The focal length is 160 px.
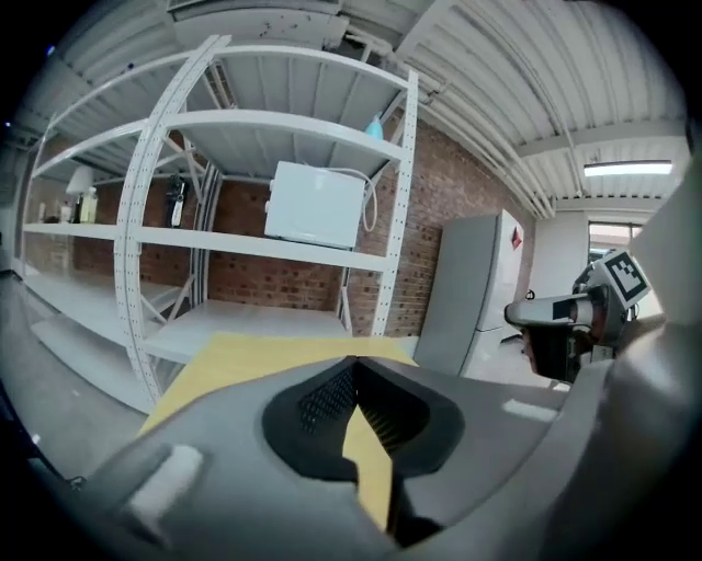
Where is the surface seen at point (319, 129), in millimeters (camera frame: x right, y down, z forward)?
(-105, -464, 420)

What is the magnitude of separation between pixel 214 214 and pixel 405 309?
5.331 feet

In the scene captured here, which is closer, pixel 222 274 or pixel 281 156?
pixel 281 156

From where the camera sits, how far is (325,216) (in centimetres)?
50.3

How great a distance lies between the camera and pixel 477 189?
1539 millimetres

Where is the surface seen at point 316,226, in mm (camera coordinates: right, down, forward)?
(-114, -154, 500)

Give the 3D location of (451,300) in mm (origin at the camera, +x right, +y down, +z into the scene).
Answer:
(788, 205, 1203)

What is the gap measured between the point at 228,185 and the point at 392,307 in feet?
5.039

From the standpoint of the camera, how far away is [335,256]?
0.508 m

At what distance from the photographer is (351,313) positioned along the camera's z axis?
129.0cm

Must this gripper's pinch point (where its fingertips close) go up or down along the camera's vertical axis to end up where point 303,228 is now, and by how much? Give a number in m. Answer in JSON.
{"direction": "up", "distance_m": 0.199}

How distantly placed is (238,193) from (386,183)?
1.087 m

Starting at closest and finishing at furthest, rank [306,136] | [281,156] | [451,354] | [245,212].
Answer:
[306,136], [281,156], [245,212], [451,354]

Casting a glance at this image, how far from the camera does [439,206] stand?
4.575 ft

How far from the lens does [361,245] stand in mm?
1228

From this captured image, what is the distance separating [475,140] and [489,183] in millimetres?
669

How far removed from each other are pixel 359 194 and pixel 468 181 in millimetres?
1779

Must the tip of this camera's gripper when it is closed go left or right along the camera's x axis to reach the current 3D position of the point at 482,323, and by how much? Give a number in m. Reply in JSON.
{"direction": "right", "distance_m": 0.871}

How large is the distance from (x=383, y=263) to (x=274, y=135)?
0.624 meters

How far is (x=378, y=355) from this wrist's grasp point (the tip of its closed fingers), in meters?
0.416

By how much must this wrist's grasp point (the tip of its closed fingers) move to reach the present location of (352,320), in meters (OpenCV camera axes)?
(-0.010, 0.311, 1.191)

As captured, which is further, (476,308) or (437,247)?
(437,247)

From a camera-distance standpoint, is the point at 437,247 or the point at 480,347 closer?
the point at 480,347

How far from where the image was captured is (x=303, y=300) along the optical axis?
1148mm

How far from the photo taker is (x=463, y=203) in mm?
1489

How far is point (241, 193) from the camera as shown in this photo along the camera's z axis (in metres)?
0.906

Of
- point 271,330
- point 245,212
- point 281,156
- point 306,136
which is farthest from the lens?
point 245,212
